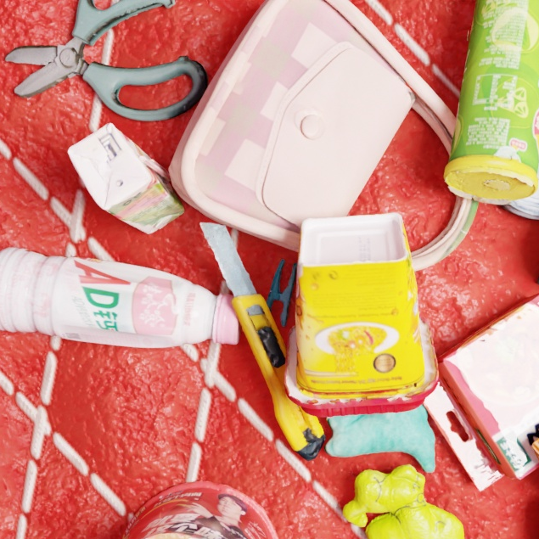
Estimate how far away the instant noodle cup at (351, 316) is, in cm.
58.2
